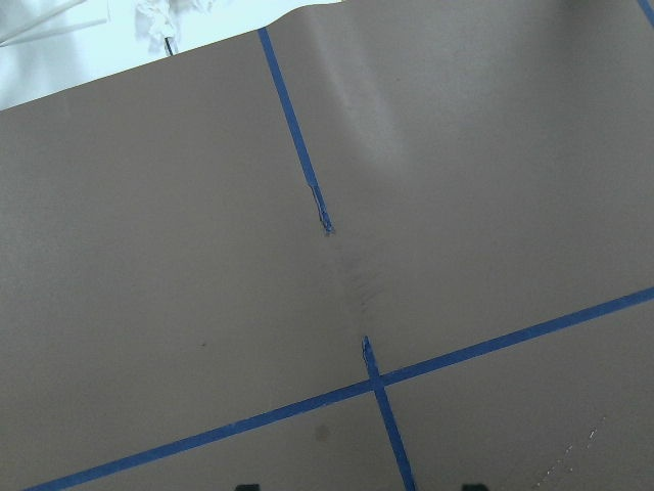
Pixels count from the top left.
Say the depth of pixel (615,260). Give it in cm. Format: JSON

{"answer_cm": 43.6}

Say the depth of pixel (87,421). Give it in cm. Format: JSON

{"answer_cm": 43.6}

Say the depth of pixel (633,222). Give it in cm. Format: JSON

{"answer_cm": 44.4}

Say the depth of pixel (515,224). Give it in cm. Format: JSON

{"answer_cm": 45.3}

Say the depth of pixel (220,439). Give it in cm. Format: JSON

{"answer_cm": 42.3}

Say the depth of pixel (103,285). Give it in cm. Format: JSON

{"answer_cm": 46.9}

